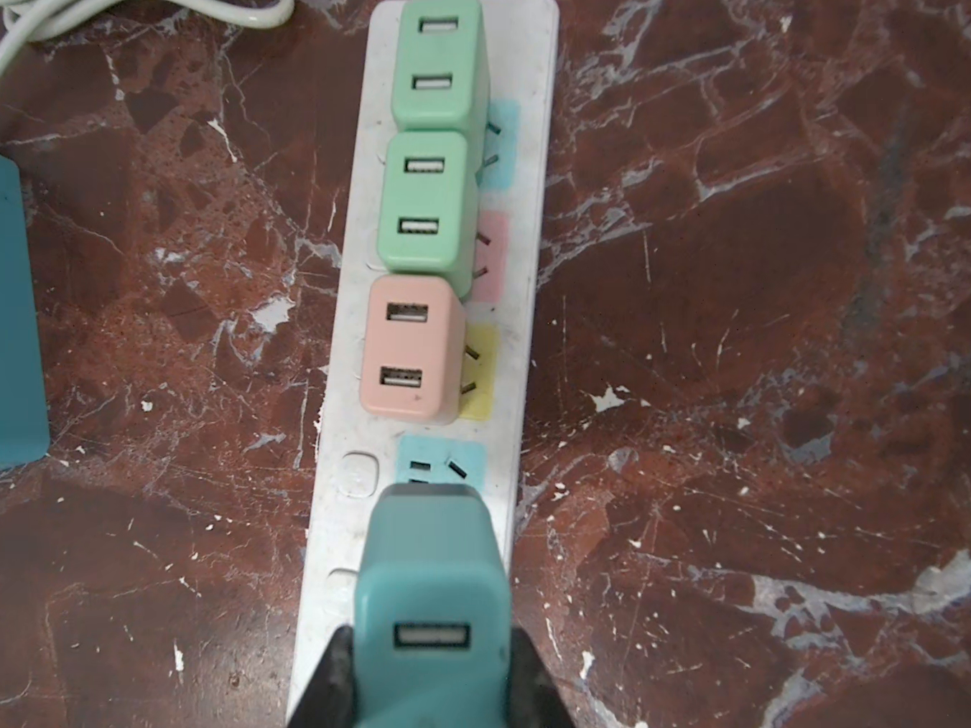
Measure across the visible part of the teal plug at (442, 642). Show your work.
Physical span ≈ 2.5 cm
Opposite edges: (355, 641), (509, 643)
Span in pixels = √((509 − 355)² + (643 − 641)²) = 154 px
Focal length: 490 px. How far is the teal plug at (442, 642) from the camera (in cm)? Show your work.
Distance from the camera = focal length × physical span ÷ span in pixels = 490 × 2.5 ÷ 154 = 8.0 cm
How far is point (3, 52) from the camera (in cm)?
25.7
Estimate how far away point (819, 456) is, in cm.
18.8
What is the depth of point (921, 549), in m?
0.180
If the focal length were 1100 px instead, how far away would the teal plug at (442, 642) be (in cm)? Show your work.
Distance from the camera = focal length × physical span ÷ span in pixels = 1100 × 2.5 ÷ 154 = 17.9 cm
